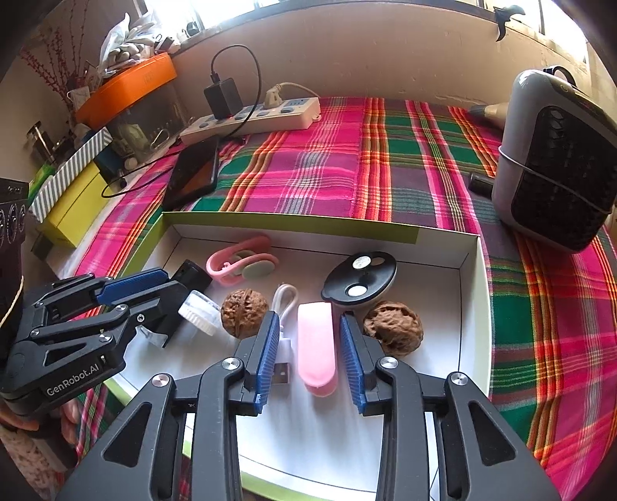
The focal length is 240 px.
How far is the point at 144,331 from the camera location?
0.13 metres

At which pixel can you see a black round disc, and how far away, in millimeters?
[361,283], 121 millimeters

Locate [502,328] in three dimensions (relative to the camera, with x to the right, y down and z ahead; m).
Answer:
(0.122, 0.043, 0.106)

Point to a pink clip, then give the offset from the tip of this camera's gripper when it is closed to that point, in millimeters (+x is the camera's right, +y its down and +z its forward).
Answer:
(242, 259), offset (-43, -36, 21)

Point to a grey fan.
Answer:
(555,162)

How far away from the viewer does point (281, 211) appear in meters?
0.20

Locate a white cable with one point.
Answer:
[284,305]

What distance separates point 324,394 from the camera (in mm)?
107

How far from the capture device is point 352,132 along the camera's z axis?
0.26 metres

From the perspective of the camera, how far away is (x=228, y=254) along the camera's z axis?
0.521ft

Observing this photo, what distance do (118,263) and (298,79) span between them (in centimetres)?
43.3

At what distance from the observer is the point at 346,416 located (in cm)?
10.2

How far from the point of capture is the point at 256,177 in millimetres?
235

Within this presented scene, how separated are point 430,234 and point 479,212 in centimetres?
9.0

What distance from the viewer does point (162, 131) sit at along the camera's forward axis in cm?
41.4

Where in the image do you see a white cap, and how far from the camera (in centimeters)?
[199, 308], 12.7 centimeters

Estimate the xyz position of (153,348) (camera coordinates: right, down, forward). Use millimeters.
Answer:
(-117, 68, 143)

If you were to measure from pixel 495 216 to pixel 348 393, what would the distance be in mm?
181

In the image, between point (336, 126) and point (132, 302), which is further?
point (336, 126)

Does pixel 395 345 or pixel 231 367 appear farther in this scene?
pixel 395 345

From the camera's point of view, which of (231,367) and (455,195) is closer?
(231,367)

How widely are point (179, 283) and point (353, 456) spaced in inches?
5.61
